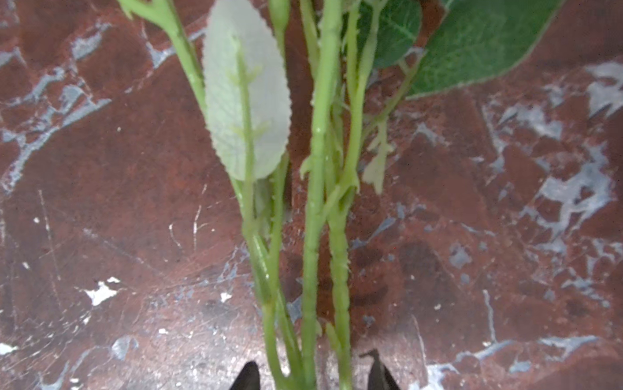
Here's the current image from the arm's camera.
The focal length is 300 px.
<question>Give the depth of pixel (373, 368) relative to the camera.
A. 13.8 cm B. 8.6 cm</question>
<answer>B.</answer>
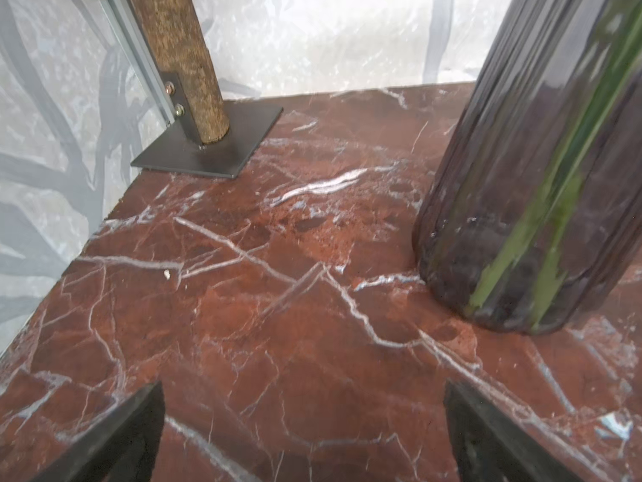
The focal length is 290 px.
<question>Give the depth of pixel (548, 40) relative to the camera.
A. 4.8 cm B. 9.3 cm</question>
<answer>B.</answer>
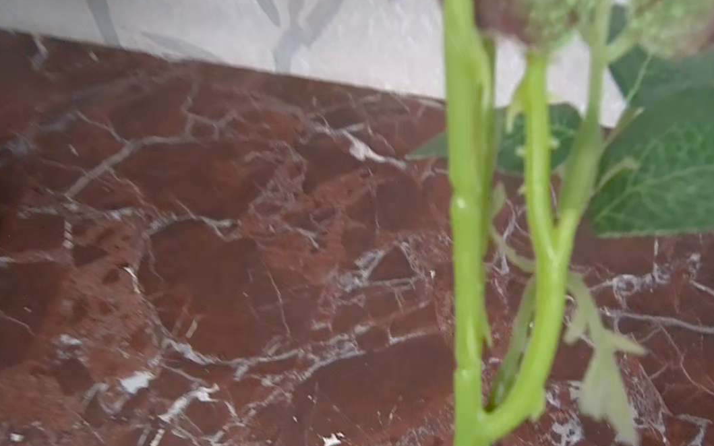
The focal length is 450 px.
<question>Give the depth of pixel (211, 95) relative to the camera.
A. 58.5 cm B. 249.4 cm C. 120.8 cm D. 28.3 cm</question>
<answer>A.</answer>
